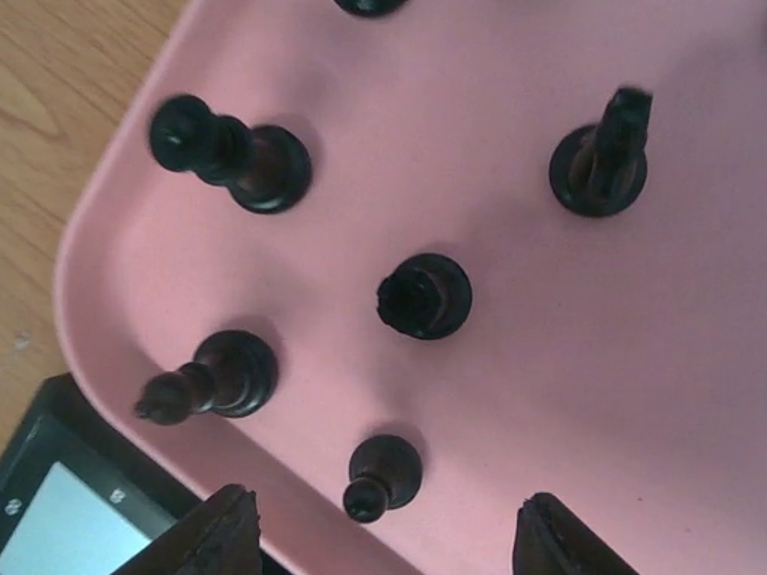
end effector approach offset of the small black pawn at pixel column 382, row 475 ... 1.9 cm
left/right shift for the small black pawn at pixel column 382, row 475 ... 0.2 cm left
